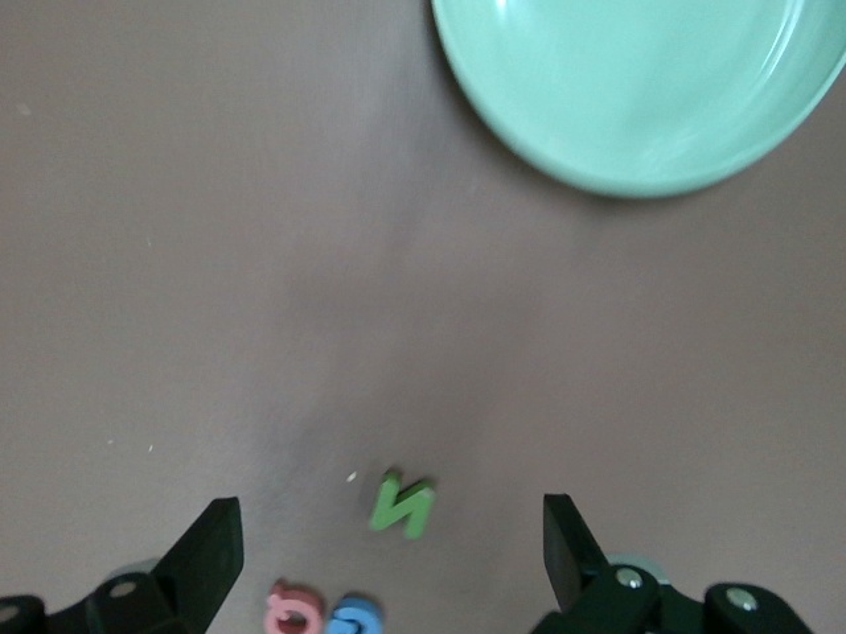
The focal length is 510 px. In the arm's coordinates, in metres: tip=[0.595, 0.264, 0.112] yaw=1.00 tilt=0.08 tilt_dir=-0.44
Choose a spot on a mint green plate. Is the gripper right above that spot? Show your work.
Mint green plate: pixel (629, 98)
Spot straight below the gripper: (401, 387)
Error right in the picture ≈ 0.113 m
Error up in the picture ≈ 0.146 m
Picture right, in the arm's axes = (cos(yaw), sin(yaw)) = (cos(1.00), sin(1.00)) = (0.540, 0.841)
Picture up, in the arm's axes = (-sin(yaw), cos(yaw)) = (-0.841, 0.540)
Move = error right · picture right + error up · picture up = 0.113 · (0.540, 0.841) + 0.146 · (-0.841, 0.540) = (-0.062, 0.174) m
Target = tip + move = (0.595, 0.264) + (-0.062, 0.174) = (0.533, 0.438) m
Length of the move = √((-0.062)² + 0.174²) = 0.185 m
Lined up (within 0.02 m)? 0.185 ≥ 0.02, so no
